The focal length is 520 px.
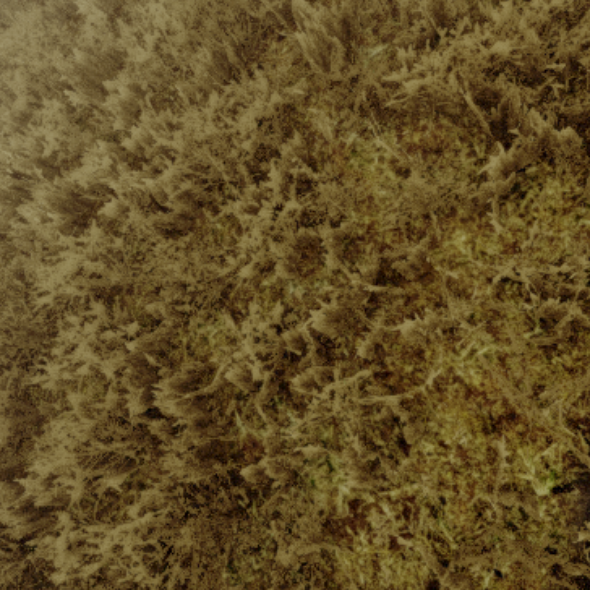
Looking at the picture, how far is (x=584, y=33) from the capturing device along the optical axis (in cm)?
254

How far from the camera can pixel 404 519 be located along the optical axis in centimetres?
275

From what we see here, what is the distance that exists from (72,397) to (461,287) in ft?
7.31

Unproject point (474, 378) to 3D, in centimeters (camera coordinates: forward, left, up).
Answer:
(273, -88, -40)

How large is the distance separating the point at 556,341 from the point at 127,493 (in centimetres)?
265

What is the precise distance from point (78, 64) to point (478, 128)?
3.08 meters

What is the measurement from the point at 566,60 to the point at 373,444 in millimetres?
2204

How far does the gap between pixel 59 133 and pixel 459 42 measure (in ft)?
9.60

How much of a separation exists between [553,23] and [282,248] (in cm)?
180

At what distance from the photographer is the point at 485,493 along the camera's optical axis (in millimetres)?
2638

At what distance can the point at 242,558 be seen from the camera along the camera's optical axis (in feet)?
9.93

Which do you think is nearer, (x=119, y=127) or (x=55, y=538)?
(x=55, y=538)

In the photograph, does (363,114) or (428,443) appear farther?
(363,114)

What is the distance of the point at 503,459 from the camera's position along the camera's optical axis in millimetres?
2503

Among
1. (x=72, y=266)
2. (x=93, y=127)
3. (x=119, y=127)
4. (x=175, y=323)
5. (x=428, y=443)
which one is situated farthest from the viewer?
(x=93, y=127)

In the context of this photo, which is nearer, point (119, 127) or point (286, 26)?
point (286, 26)

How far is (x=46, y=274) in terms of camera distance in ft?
10.7

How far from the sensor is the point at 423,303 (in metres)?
2.88

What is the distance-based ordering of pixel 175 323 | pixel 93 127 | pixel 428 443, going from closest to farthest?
pixel 428 443 < pixel 175 323 < pixel 93 127

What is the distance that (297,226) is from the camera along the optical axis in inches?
126

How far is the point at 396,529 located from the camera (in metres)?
2.76

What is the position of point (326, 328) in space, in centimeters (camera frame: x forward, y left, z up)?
(285, -16, -16)

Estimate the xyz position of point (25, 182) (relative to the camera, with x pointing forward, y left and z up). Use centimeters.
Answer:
(400, 221, 93)
